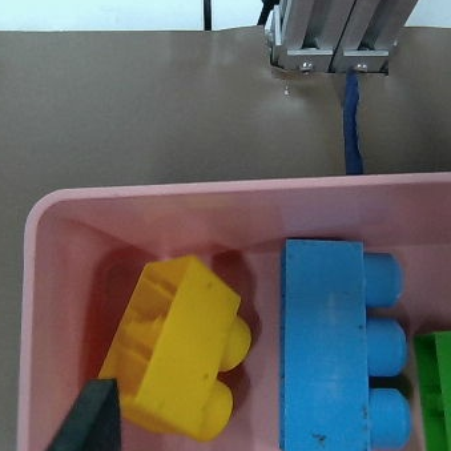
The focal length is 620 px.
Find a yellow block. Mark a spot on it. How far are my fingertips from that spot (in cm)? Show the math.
Where the fingertips would meet: pixel (312, 387), depth ≈ 16.0 cm
Yellow block: pixel (182, 335), depth ≈ 26.8 cm
Forward = object depth − fingertip depth = 26.8 − 16.0 = 10.8 cm
Right of the fingertips ≈ -4.8 cm
Down from the fingertips ≈ 1.6 cm
Straight-line distance = √(forward² + right² + down²) = √(10.8² + (-4.8)² + 1.6²) = 11.9 cm
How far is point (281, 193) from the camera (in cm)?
23.2
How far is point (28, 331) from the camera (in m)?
0.207
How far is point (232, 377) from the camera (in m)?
0.302
